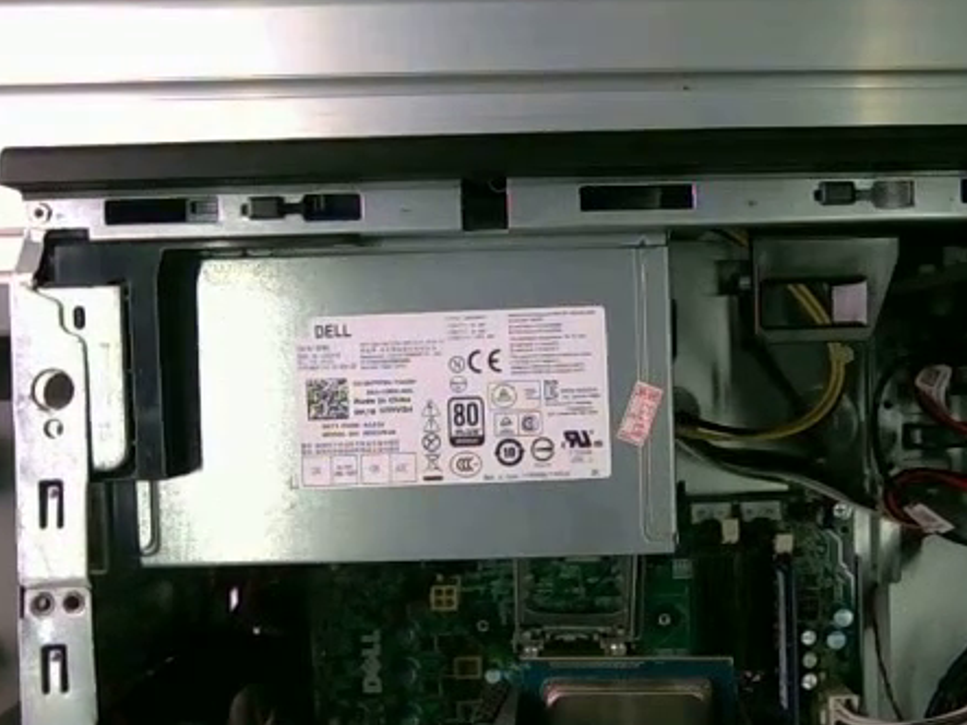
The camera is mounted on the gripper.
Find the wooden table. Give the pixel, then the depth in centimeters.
Not visible.

I need the width of the grey power supply @ <404, 402>.
Around 8 cm.

